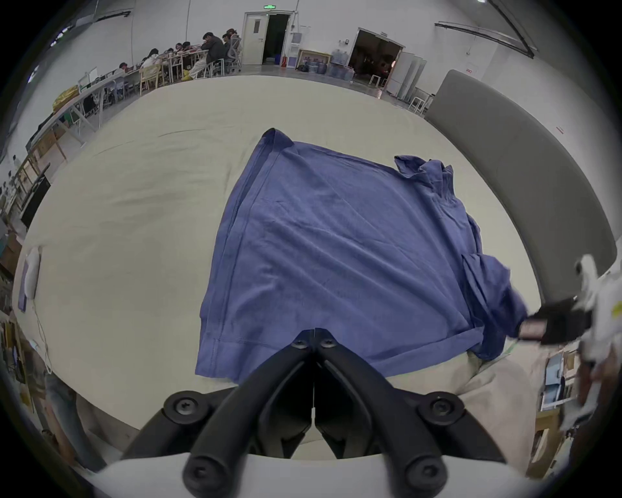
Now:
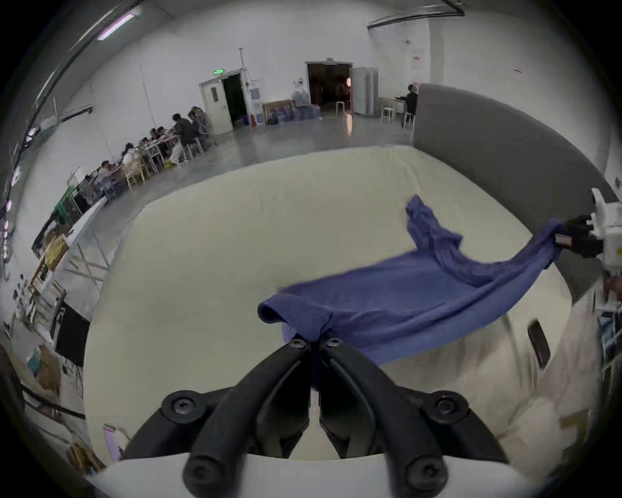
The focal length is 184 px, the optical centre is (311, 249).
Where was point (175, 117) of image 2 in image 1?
[207, 35]
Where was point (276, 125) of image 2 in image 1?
[305, 73]
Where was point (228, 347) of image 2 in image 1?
[178, 150]
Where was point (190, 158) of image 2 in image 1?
[210, 76]
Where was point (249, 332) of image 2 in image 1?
[204, 142]
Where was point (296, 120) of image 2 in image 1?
[327, 75]
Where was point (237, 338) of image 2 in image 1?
[190, 145]
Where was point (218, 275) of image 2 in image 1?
[201, 115]
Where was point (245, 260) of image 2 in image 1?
[229, 110]
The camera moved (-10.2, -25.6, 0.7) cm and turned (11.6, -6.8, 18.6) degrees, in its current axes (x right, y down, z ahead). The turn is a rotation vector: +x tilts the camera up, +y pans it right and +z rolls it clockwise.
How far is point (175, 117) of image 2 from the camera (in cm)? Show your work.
Same point in image 1: (207, 35)
Lens distortion: too large to triangulate
Depth by eye ≈ 260.0 cm
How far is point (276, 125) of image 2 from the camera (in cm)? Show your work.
Same point in image 1: (305, 73)
Lens distortion: too large to triangulate
Depth by eye ≈ 453.4 cm
